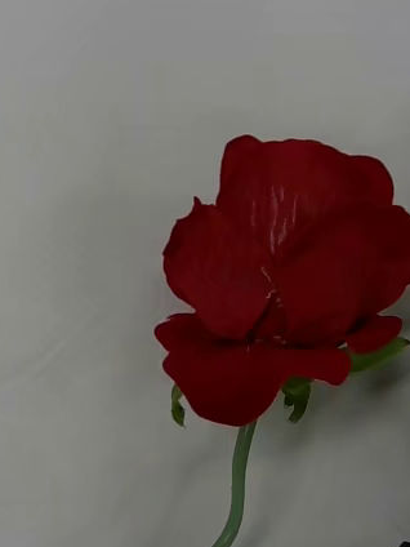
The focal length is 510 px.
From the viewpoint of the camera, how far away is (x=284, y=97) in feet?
0.740

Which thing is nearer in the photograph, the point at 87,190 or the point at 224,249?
the point at 224,249

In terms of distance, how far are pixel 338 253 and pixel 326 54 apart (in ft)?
0.397

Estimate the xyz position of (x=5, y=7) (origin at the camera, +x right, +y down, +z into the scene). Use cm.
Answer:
(-9.2, -12.3, 23.4)

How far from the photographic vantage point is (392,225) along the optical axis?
0.156 metres

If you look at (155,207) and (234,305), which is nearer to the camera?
(234,305)

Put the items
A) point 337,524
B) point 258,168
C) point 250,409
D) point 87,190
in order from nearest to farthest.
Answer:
point 250,409 → point 258,168 → point 337,524 → point 87,190

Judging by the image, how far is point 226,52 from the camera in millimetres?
229

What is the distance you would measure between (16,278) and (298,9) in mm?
171

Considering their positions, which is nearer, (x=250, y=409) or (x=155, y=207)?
(x=250, y=409)

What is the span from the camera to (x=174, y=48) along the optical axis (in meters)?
0.230

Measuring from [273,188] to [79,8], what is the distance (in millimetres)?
149

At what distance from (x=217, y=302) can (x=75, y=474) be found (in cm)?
10.1

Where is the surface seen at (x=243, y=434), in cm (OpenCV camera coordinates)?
(1.5, 6.3, 19.7)

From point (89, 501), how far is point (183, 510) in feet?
0.123

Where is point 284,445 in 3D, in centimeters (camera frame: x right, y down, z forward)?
(3.1, 6.8, 19.7)

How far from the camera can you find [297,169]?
5.95 inches

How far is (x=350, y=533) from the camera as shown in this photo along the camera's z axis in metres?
0.191

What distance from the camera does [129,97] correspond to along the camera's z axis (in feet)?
0.739

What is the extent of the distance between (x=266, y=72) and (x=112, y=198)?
86mm

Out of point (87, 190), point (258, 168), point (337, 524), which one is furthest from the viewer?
point (87, 190)

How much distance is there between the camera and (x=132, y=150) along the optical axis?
8.67 inches

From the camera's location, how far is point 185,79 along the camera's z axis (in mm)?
227
